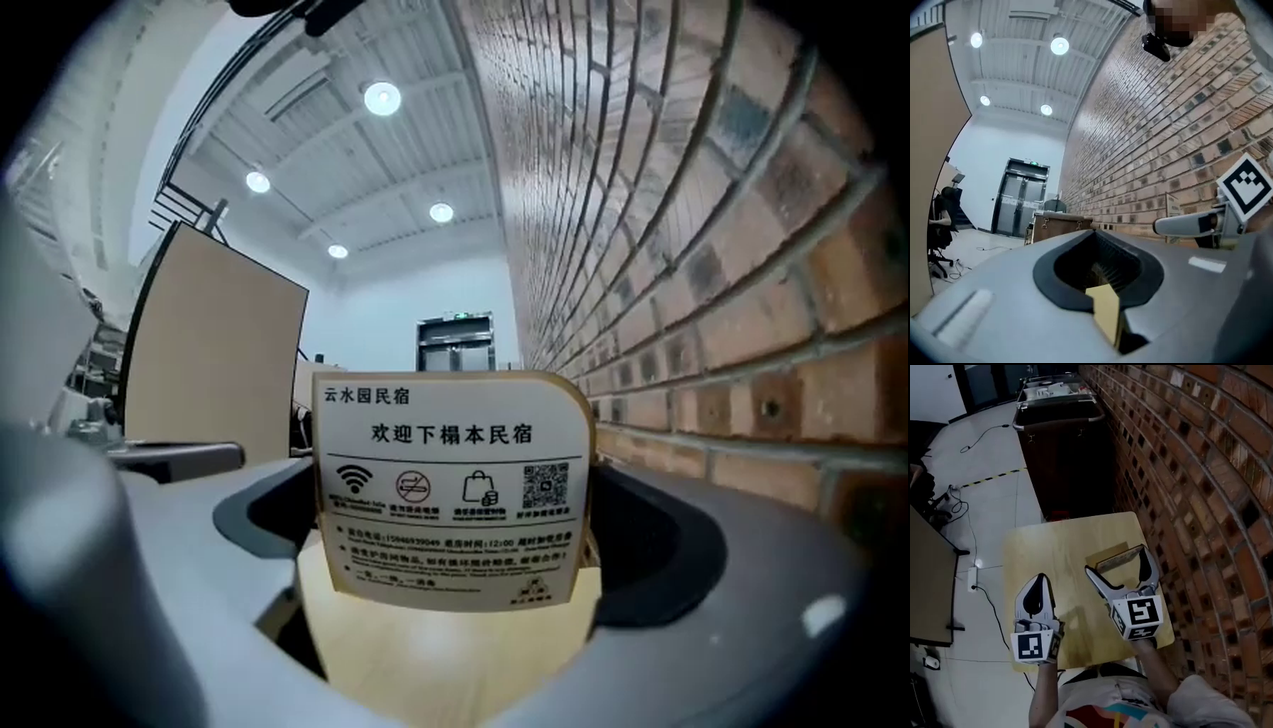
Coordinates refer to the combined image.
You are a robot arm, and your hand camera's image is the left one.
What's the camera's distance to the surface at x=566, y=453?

The range from the camera to the surface at x=566, y=453 is 0.07 m.

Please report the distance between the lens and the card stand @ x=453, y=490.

The image puts the card stand @ x=453, y=490 at a depth of 0.08 m.

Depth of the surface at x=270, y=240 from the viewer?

The surface at x=270, y=240 appears at a camera distance of 3.58 m.

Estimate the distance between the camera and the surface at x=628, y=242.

Measured from the camera, the surface at x=628, y=242 is 0.24 m away.

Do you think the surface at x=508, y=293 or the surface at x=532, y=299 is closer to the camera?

Of the surface at x=508, y=293 and the surface at x=532, y=299, nearest the camera position is the surface at x=532, y=299.

